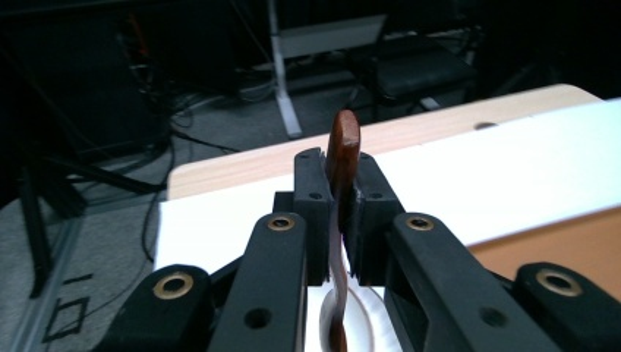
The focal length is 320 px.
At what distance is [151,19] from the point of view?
5.294 feet

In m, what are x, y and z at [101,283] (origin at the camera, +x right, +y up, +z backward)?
(-0.721, -0.370, -1.088)

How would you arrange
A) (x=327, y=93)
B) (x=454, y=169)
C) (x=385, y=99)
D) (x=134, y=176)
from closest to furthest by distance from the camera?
1. (x=454, y=169)
2. (x=385, y=99)
3. (x=134, y=176)
4. (x=327, y=93)

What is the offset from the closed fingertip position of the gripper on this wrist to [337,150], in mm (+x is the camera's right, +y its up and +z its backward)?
(-2, 9, 23)

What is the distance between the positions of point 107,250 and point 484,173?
1.284 m

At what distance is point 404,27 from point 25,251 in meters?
1.593

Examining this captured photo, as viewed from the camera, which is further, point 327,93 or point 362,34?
point 327,93

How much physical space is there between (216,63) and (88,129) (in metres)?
0.674

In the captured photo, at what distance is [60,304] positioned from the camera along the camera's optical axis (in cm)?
104.1

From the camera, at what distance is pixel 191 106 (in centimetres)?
189.6

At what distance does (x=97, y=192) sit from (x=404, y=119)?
4.591 feet

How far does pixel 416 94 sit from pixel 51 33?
4.295 ft

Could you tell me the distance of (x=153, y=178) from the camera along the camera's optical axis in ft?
4.817

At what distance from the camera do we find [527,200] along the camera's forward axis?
41.2 centimetres

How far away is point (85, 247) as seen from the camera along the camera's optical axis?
47.33 inches

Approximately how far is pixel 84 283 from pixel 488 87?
5.579 feet

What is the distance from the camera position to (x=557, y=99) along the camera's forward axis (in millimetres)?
608

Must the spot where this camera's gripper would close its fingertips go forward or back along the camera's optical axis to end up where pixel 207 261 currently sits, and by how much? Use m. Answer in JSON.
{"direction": "forward", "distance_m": 0.265}

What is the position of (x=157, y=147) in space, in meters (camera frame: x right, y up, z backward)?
(-0.767, 0.145, -1.587)

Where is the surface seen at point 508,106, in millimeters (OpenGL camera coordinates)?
(379, 134, -604)

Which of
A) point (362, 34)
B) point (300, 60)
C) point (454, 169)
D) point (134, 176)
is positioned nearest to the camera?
point (454, 169)

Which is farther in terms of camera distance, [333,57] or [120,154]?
[333,57]

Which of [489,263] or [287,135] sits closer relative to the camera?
[489,263]

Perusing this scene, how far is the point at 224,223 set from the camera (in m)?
0.416

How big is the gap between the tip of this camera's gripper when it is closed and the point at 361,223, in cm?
3.1

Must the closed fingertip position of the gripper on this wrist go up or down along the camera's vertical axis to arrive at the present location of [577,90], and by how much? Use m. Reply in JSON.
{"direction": "up", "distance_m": 0.172}

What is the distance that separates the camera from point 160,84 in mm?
1791
